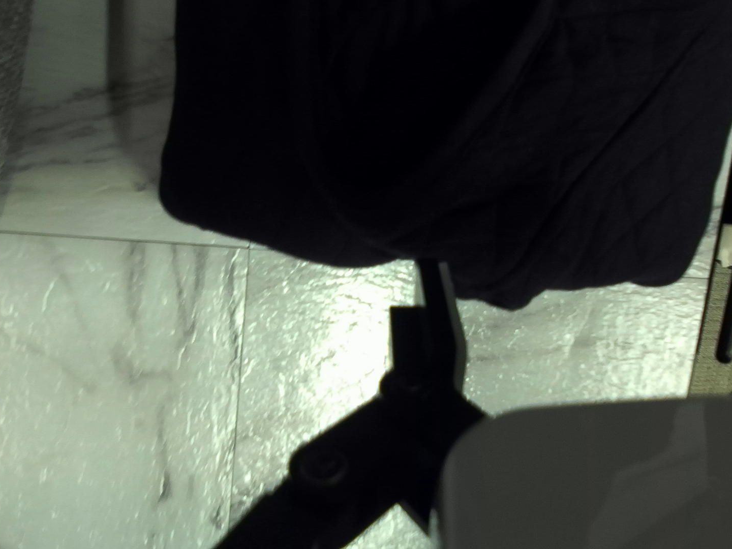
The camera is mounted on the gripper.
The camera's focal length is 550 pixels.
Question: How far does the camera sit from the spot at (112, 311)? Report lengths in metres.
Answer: 0.222m

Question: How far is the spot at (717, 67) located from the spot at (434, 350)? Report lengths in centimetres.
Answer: 17.4cm

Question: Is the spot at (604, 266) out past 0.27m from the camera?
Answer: no

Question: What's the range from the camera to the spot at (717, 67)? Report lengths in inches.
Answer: 7.9in

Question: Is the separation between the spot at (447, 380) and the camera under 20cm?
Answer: yes

